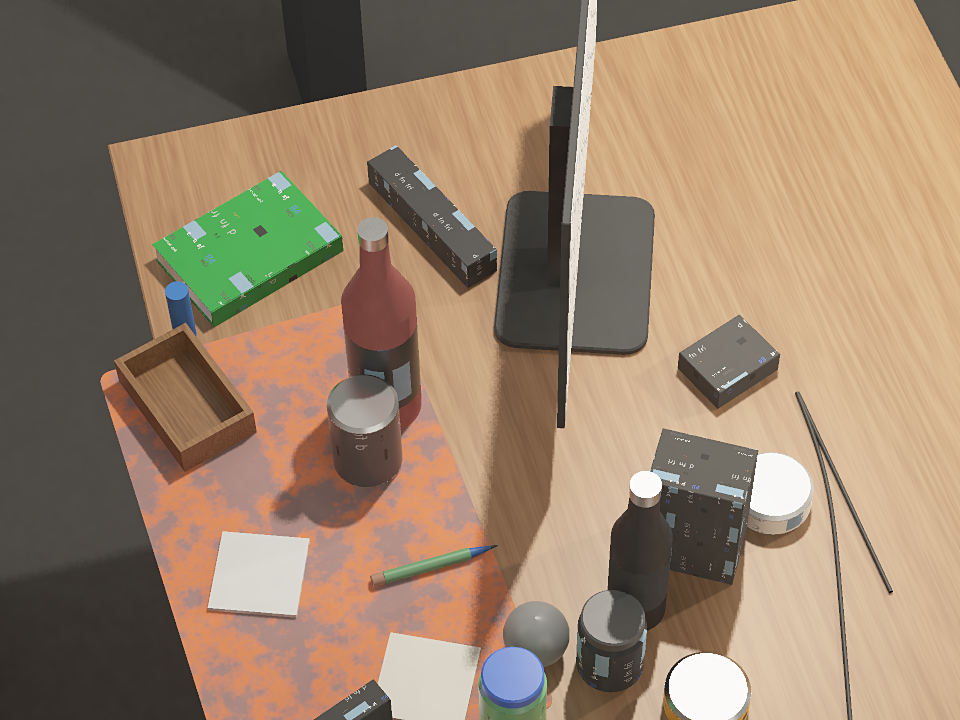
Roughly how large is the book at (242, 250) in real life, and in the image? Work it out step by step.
Physical size ≈ 17.5 cm
Edge pixels: (186, 284), (315, 207)
Apparent size = √((315 - 186)² + (284 - 207)²) = 150 px
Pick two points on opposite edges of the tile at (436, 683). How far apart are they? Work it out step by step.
Physical size ≈ 9.2 cm
Edge pixels: (380, 674), (471, 689)
Apparent size = √((471 - 380)² + (689 - 674)²) = 92 px
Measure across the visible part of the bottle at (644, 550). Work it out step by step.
Physical size ≈ 5.8 cm
Edge pixels: (610, 547), (670, 553)
Apparent size = √((670 - 610)² + (553 - 547)²) = 60 px
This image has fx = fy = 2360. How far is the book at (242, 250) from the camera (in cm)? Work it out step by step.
Distance = focal length × physical size / apparent size = 2360 × 17.5 / 150 = 275.3 cm
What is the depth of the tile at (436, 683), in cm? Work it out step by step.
Distance = focal length × physical size / apparent size = 2360 × 9.2 / 92 = 236.0 cm
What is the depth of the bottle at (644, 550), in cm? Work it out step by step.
Distance = focal length × physical size / apparent size = 2360 × 5.8 / 60 = 228.1 cm
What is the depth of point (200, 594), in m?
2.421
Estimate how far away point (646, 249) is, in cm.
266.3
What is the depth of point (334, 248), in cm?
266.5
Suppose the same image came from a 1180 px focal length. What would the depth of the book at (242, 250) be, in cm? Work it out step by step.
Distance = focal length × physical size / apparent size = 1180 × 17.5 / 150 = 137.7 cm
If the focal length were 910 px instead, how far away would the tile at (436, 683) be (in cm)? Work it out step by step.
Distance = focal length × physical size / apparent size = 910 × 9.2 / 92 = 91.0 cm
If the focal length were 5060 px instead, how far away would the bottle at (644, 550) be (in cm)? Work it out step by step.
Distance = focal length × physical size / apparent size = 5060 × 5.8 / 60 = 489.1 cm
